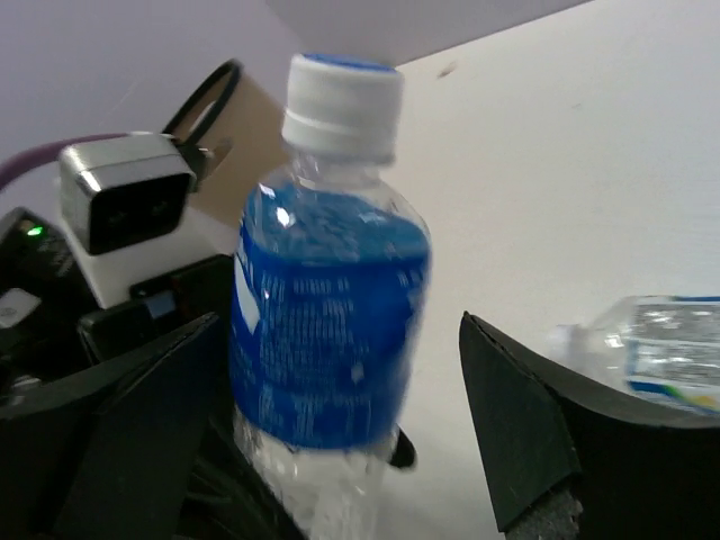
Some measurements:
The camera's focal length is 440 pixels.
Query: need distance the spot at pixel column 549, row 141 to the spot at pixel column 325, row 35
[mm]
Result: 537 mm
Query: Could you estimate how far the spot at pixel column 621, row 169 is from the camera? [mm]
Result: 397 mm
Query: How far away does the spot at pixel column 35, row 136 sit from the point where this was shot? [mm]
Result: 618 mm
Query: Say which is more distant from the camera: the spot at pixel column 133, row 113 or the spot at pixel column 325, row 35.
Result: the spot at pixel column 325, row 35
